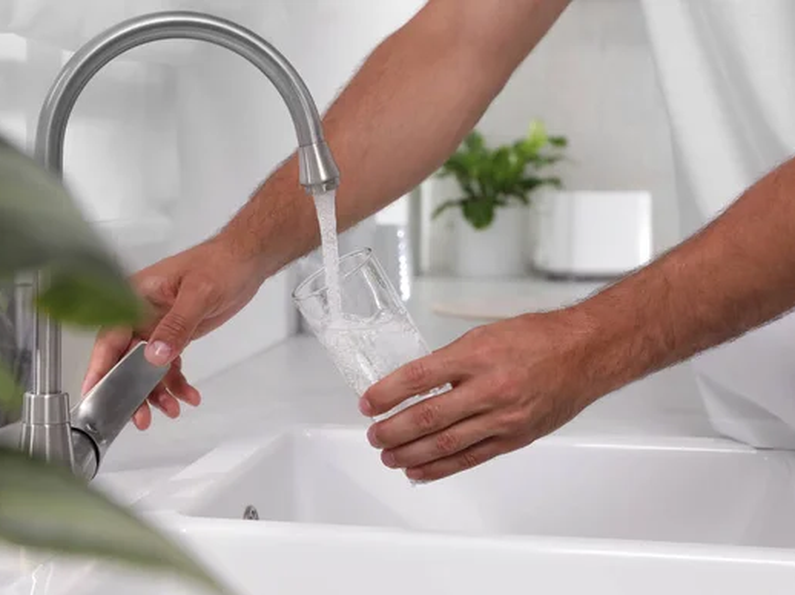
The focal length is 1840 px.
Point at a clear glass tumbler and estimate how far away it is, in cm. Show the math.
Location: (362, 324)
Edges: (324, 269), (412, 404)
Size in pixels = √((412 − 324)² + (404 − 269)²) = 161 px
Actual size ≈ 10.9 cm
Distance from the camera = focal length × actual size ÷ size in pixels = 1840 × 10.9 ÷ 161 = 124.6 cm
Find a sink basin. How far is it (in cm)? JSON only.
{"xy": [527, 488], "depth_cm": 156.6}
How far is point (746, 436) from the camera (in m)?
1.52
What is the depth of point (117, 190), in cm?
164.4
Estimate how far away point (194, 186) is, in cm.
184.0
